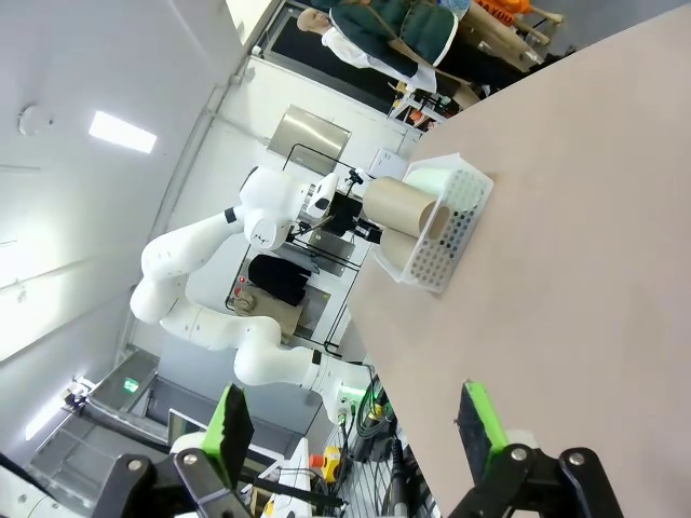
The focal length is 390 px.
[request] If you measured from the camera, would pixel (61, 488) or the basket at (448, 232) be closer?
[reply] The basket at (448, 232)
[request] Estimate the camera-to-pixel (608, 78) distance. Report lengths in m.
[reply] About 0.35 metres
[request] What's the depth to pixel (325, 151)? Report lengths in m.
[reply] About 4.10 metres
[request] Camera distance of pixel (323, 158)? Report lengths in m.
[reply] About 4.11 metres
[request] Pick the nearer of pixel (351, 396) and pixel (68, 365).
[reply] Pixel (351, 396)
